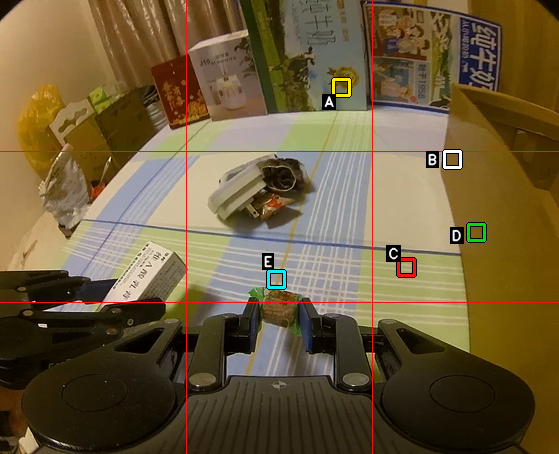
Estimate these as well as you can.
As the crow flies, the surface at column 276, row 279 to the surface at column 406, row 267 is 124 millimeters.
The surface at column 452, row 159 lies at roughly 240 millimeters from the camera.
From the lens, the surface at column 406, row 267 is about 225 millimeters away.
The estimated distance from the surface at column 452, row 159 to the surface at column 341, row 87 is 277 millimeters.
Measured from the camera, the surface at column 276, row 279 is 247 millimeters away.
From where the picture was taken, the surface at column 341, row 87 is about 420 millimeters away.
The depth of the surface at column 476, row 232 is 175 millimeters.
